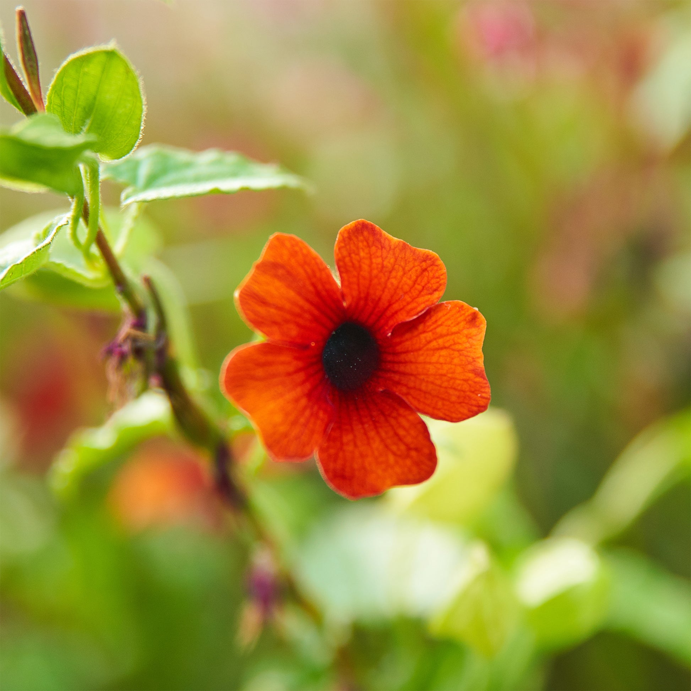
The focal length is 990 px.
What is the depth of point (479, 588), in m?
0.165
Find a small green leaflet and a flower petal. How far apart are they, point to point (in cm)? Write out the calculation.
Small green leaflet: at (192, 173), depth ≈ 14.3 cm
Flower petal: at (438, 362), depth ≈ 13.8 cm
Gap in the image plane ≈ 4.4 cm
Depth gap = 14.3 - 13.8 = 0.5 cm
Straight-line distance = sqrt(gap in the image plane^2 + depth gap^2) = sqrt(4.4^2 + 0.5^2) = 4.4 cm
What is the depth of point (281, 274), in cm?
13.1
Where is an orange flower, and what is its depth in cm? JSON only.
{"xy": [355, 357], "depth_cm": 14.3}
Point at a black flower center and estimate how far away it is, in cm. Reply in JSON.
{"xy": [350, 357], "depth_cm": 14.3}
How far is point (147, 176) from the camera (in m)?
0.142
